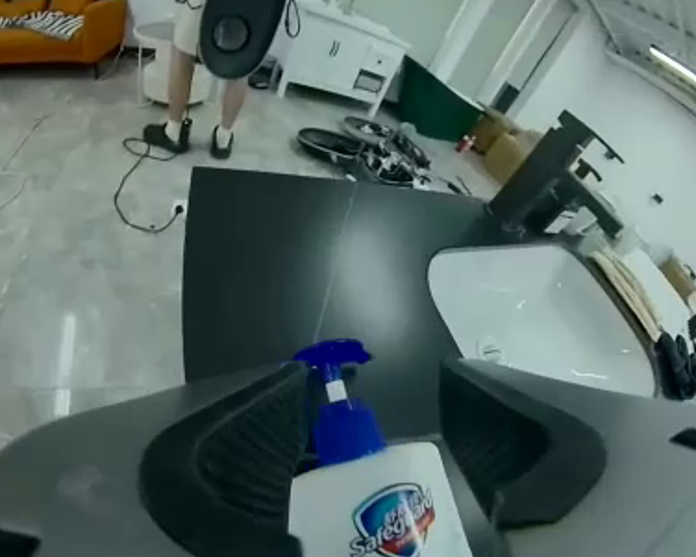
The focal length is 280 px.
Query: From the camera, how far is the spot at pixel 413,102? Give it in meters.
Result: The camera is 2.44 meters from the spot at pixel 413,102.
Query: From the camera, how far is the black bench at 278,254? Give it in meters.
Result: The camera is 0.20 meters from the black bench at 278,254.
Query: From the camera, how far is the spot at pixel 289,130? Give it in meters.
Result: The camera is 1.75 meters from the spot at pixel 289,130.
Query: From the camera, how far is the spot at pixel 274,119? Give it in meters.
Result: The camera is 1.77 meters from the spot at pixel 274,119.
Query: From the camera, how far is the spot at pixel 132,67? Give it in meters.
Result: The camera is 1.50 meters from the spot at pixel 132,67.
